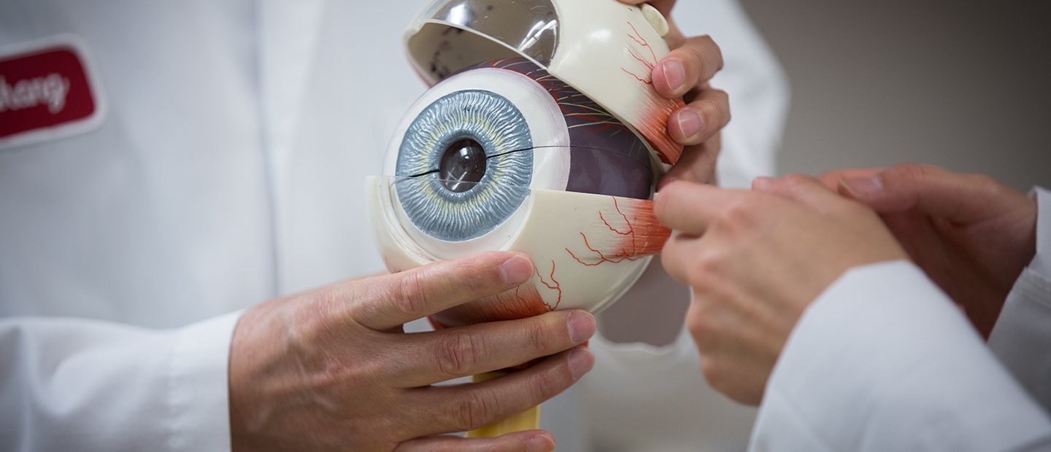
> Compute the depth of the anatomical eye model at pixel (520, 189) in camera coordinates. Answer in cm. A rough figure will do. Leave out the unit.
30
> Straight-line distance, the cream plastic shell at pixel (532, 241) to the anatomical eye model at pixel (520, 189) in cm? A rough figure will do. Leave out the unit.
2
> Which sits closer to the camera, point (892, 367) or point (440, 357), in this frame?
point (892, 367)
> Report the depth value at the cream plastic shell at pixel (532, 241). Answer in cm. A rough figure will do. Leave out the unit.
29
> how far apart point (466, 181) and point (892, 367)
Answer in cm. A rough figure will do. Leave out the unit.
18
> Based on this photo, what's the distance between point (440, 357) and point (840, 326) in cm? A rough figure will do. Leave out the unit.
17
> is point (840, 326) behind point (466, 181) depth-wise
No.
